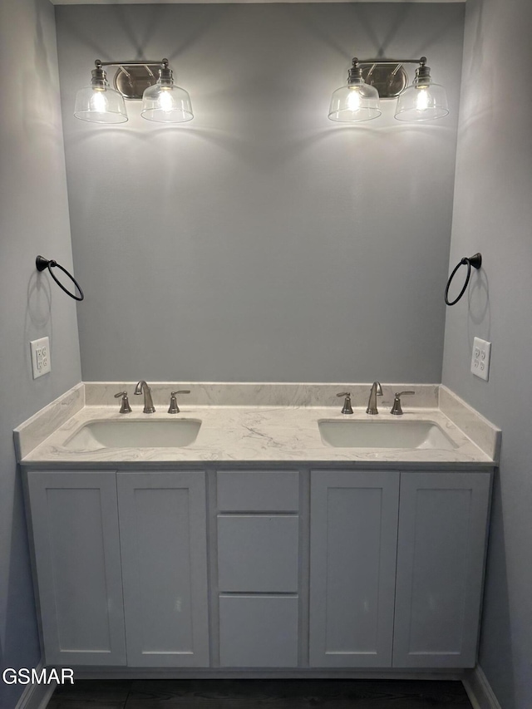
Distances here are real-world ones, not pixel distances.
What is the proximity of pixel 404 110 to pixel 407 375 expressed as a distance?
1.02m

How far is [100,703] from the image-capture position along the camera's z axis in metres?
1.74

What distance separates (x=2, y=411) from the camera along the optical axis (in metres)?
1.52

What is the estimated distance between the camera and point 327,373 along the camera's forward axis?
2119 mm

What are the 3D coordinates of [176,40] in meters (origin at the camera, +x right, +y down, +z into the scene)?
(-0.34, -1.20, 1.90)

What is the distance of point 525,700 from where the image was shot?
141 cm

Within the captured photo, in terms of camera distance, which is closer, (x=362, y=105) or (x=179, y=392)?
(x=362, y=105)

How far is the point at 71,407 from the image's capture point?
2000 mm

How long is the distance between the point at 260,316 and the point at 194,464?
0.73 metres

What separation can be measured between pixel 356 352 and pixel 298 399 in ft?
1.05

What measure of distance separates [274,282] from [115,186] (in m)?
0.74

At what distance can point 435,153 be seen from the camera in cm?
194

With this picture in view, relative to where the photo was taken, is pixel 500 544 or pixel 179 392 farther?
pixel 179 392

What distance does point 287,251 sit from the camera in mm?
2027

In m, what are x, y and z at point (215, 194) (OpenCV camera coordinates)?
(-0.20, -0.65, 1.99)

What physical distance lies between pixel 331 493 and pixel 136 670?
98cm

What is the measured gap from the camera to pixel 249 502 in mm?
1636

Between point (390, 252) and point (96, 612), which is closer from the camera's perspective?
point (96, 612)

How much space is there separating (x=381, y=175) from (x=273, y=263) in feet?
1.80

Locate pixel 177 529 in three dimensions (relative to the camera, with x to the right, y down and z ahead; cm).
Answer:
(-29, 58, 165)

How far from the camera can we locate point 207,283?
6.74 ft
